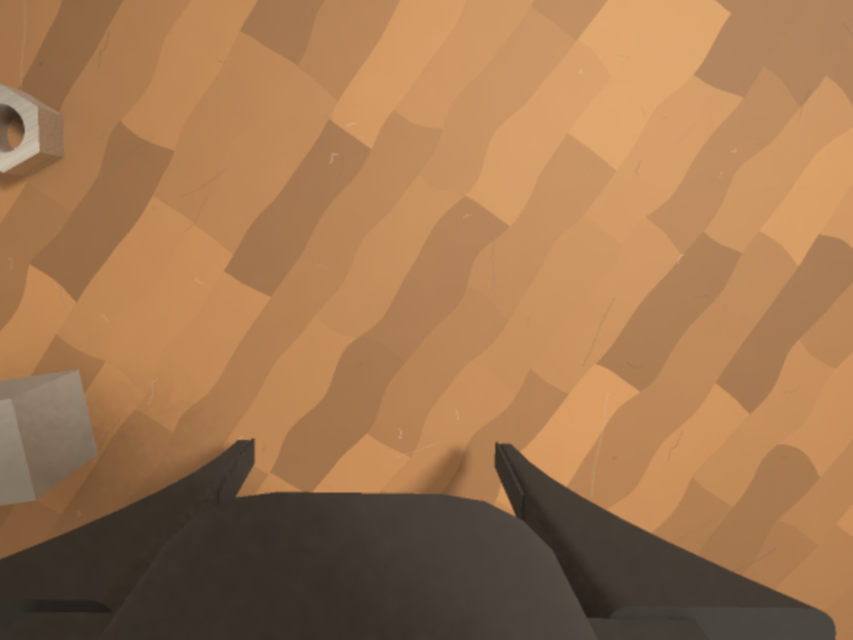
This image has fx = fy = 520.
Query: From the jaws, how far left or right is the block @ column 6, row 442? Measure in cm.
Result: My estimate is 8.8 centimetres left.
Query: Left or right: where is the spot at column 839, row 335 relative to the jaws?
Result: Right!
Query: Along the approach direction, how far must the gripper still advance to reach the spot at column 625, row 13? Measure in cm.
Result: Estimated 1.7 centimetres.
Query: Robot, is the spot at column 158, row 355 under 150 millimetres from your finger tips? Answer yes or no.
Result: Yes.
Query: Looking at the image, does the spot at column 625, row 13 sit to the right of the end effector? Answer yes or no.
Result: Yes.
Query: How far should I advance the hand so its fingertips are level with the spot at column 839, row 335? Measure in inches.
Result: Around 0.6 inches to go.
